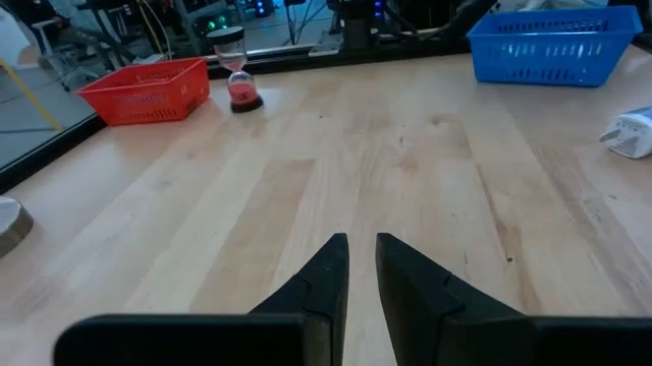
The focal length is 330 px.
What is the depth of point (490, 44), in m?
0.36
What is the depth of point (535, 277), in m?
0.18
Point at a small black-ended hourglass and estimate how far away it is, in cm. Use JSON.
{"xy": [225, 39], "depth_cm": 39.4}
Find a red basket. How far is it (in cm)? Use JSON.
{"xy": [150, 93], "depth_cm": 43.1}
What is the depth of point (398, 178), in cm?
27.0
